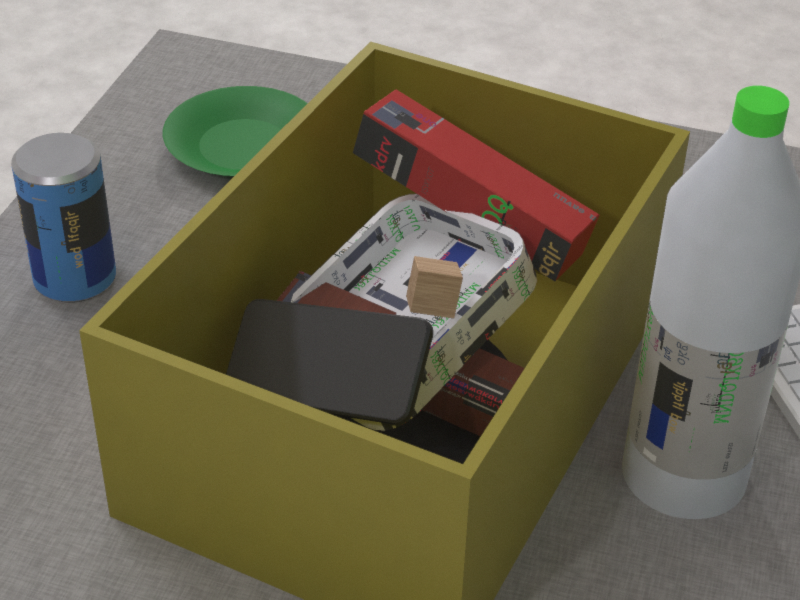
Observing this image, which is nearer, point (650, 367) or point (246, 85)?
point (650, 367)

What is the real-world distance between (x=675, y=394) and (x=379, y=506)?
21.6 cm

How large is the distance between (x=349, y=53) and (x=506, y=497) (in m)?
2.13

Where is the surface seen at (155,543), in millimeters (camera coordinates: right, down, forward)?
(-163, 162, 994)

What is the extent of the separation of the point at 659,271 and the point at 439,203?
197mm

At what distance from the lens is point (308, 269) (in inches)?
45.94

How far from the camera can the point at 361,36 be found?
3.00 meters

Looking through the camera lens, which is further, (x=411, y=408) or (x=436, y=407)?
(x=436, y=407)

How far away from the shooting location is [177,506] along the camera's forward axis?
0.96 metres

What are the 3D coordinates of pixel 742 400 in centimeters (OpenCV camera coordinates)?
(21.8, 6.4, 94.8)

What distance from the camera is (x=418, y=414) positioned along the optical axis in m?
1.08

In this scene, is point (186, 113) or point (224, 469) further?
point (186, 113)

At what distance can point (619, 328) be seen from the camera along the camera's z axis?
1.06 meters

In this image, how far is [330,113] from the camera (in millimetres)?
1113

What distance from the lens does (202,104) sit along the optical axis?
136.4 centimetres

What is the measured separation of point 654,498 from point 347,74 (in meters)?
0.39

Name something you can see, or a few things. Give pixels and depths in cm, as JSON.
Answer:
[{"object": "phone", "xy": [334, 358], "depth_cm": 96.8}, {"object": "box", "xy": [473, 180], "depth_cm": 103.2}]

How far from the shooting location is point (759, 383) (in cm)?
94.5
